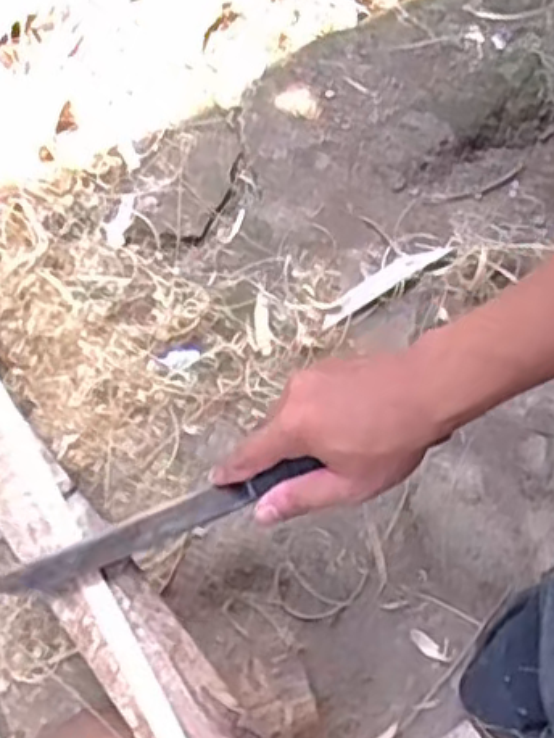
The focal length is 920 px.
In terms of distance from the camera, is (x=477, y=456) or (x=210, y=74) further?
(x=210, y=74)

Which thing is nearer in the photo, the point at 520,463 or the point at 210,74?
the point at 520,463

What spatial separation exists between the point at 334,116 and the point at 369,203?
100 mm

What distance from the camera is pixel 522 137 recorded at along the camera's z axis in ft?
2.62

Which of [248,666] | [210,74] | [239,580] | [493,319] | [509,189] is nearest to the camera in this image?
[493,319]

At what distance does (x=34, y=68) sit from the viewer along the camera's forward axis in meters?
0.92

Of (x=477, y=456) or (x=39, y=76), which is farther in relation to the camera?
(x=39, y=76)

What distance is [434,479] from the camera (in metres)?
0.69

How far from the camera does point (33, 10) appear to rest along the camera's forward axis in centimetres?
93.1

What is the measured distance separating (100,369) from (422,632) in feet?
1.02

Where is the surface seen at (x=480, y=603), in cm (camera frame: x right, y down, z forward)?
(14.4, 16.4, 65.4)

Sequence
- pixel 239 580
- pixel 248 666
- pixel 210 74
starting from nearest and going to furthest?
1. pixel 248 666
2. pixel 239 580
3. pixel 210 74

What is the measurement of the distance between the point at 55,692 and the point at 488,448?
35.1 cm

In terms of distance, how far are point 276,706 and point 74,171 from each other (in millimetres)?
486

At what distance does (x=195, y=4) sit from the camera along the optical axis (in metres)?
0.93

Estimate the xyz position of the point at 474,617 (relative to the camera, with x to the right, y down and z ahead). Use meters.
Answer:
(0.138, 0.172, 0.649)

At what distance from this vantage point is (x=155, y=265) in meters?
0.79

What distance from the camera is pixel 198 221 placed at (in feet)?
2.62

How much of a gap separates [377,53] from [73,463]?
1.540 ft

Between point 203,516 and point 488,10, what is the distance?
57.0 centimetres

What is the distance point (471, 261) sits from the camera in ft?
2.46

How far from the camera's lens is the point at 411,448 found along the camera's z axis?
525mm

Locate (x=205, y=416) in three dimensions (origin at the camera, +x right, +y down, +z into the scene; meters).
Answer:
(-0.055, 0.036, 0.717)
